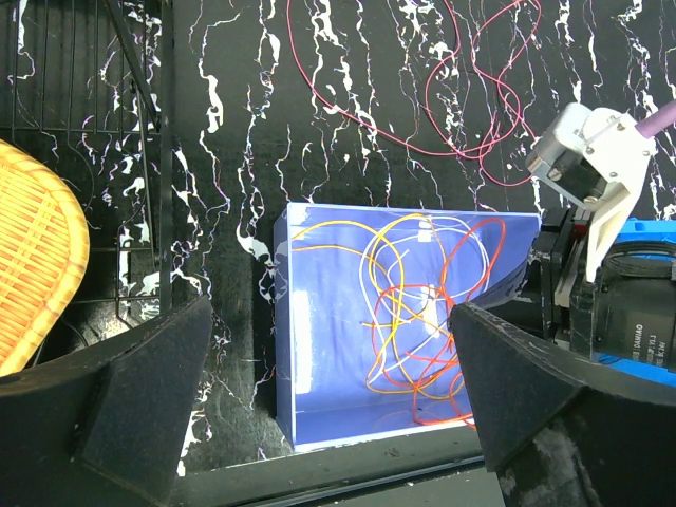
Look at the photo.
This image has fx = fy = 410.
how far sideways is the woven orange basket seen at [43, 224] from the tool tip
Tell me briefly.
About 17.9 cm to the left.
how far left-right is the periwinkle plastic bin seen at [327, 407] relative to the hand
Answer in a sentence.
My estimate is 0.8 cm to the left.
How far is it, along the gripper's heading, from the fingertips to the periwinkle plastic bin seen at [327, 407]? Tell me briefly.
Around 4.7 cm to go.
